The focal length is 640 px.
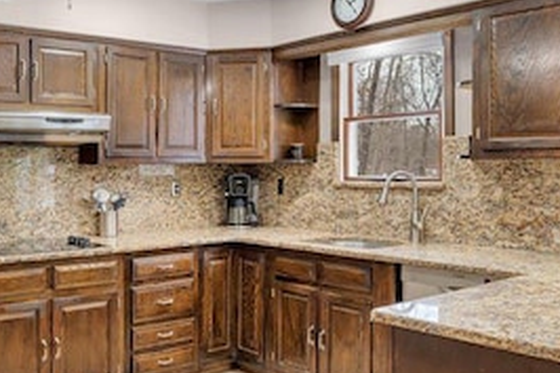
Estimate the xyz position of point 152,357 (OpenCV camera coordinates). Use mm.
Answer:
(-793, 1048, 3897)

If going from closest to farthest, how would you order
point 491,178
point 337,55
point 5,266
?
1. point 5,266
2. point 491,178
3. point 337,55

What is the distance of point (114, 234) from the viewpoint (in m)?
4.16

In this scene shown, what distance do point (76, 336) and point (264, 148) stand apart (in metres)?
1.83

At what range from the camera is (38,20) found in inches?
143

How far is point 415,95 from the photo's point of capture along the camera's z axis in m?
4.35

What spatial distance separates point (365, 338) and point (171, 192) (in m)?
1.84

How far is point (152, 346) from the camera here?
390 centimetres

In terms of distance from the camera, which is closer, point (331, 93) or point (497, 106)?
point (497, 106)

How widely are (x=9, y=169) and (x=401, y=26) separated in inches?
99.4

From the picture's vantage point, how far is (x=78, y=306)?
3514 millimetres

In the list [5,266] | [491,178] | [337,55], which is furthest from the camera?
[337,55]

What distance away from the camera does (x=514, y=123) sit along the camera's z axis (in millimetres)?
3375

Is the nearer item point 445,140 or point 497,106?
point 497,106

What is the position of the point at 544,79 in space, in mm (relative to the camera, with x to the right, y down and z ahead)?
(1191, -503, 3297)

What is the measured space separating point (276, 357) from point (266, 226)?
1.14 m

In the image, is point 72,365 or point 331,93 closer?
point 72,365

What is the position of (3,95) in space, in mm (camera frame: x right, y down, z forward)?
(-1592, -522, 3480)

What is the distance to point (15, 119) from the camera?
11.1 ft

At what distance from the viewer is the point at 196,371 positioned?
4152mm

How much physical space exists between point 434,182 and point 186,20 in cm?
196

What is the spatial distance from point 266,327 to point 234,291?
13.0 inches

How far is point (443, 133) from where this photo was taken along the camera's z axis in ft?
13.5
